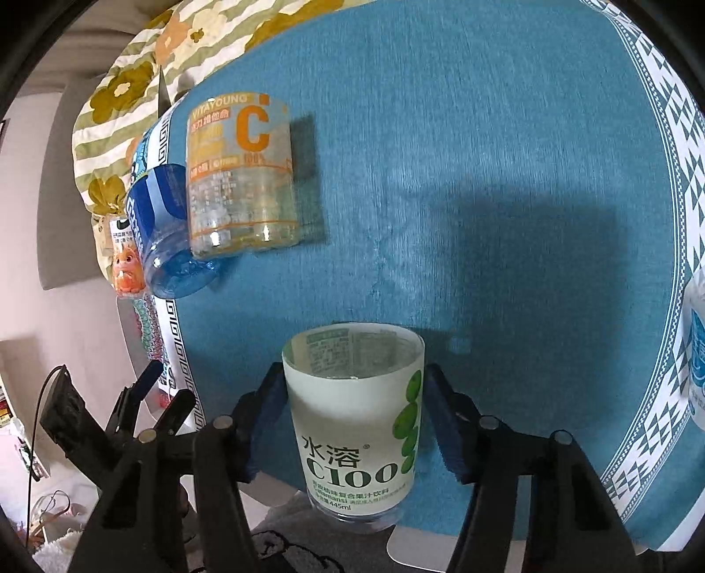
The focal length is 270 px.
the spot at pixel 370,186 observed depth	13 cm
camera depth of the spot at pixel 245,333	20 cm
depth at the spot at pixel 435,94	10 cm
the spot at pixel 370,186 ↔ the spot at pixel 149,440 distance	14 cm
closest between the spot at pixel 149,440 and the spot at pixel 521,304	the spot at pixel 149,440
